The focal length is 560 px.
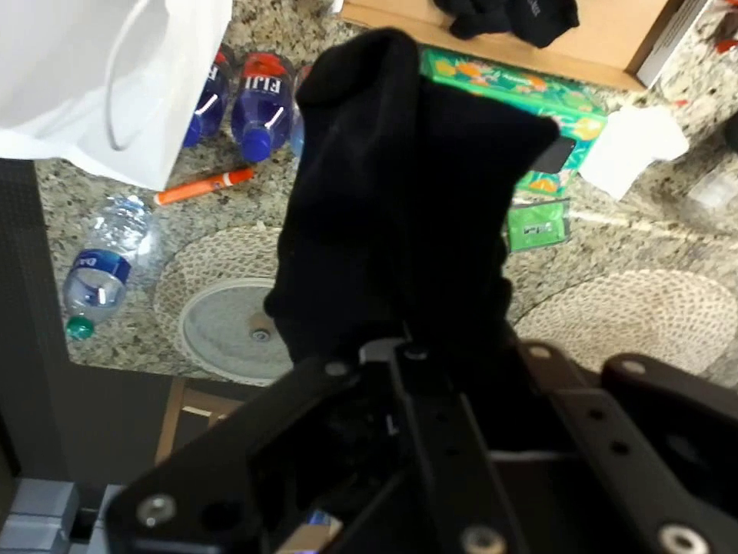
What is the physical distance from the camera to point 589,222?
0.759 m

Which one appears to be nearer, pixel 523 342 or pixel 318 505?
pixel 318 505

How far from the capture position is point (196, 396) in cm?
138.7

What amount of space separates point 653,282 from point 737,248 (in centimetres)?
11.4

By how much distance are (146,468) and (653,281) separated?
107.85 inches

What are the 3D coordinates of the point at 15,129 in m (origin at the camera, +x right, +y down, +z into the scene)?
(-0.270, -0.113, 0.421)

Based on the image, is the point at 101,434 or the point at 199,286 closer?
the point at 199,286

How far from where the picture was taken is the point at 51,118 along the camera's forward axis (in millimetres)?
445

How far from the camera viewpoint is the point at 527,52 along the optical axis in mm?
697

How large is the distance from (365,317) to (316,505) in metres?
0.053

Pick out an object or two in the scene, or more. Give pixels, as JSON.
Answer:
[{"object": "open bag", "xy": [197, 77]}, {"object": "clear water bottle", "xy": [101, 265]}]

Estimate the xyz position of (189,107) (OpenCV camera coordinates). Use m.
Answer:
(-0.148, -0.140, 0.459)

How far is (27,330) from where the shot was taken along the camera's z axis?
2.123 meters

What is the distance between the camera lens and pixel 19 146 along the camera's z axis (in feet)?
1.341

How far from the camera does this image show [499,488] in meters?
0.079

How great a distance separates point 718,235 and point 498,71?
1.339ft

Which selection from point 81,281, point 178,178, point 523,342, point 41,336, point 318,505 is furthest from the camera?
point 41,336

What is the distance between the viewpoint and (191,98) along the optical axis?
0.462 meters
